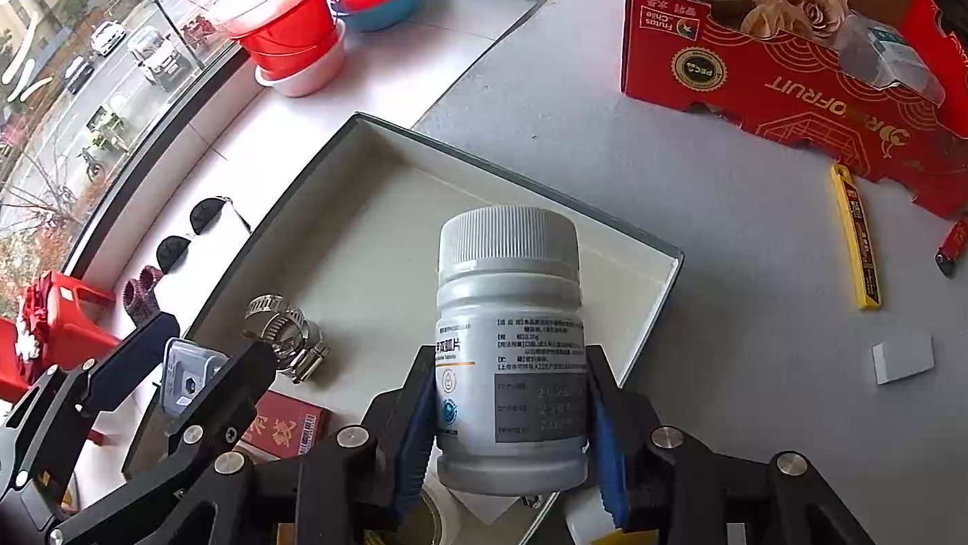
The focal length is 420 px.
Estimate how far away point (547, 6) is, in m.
0.329
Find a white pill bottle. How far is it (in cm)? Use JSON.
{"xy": [508, 335], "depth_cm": 9.2}
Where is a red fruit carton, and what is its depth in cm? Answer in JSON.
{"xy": [786, 90], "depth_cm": 20.0}
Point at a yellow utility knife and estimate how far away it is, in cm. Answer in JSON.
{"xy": [862, 264], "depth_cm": 18.6}
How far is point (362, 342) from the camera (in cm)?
20.7
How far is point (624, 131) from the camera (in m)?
0.256
